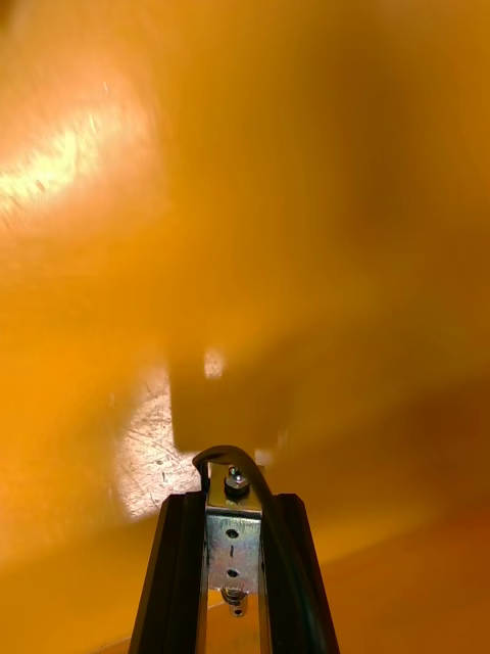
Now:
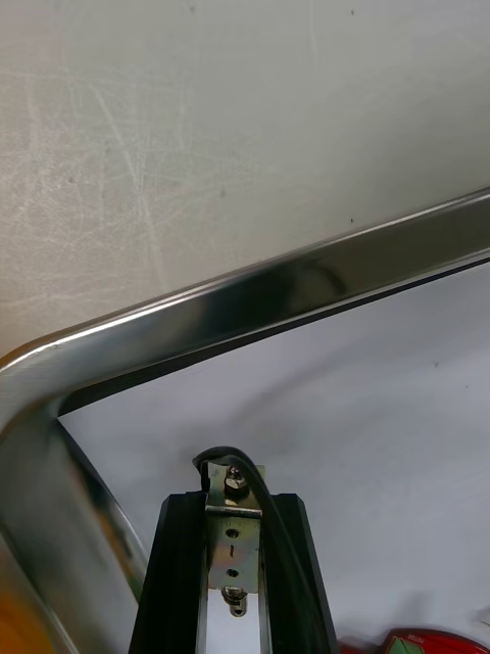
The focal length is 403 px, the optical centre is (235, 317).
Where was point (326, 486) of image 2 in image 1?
out of view
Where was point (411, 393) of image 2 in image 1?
out of view
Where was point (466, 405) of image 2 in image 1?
out of view
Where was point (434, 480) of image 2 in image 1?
out of view
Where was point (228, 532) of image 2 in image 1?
moved
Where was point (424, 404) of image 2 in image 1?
out of view
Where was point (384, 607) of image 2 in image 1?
out of view
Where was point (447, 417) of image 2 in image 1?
out of view
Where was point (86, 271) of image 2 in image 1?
out of view
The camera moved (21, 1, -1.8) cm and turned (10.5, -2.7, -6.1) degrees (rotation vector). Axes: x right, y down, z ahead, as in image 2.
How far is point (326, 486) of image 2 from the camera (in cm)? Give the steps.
Match in image 1: out of view, so can't triangulate
Depth ≈ 12.4 cm
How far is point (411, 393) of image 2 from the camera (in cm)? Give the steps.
Match in image 1: out of view, so can't triangulate
Depth ≈ 11.6 cm
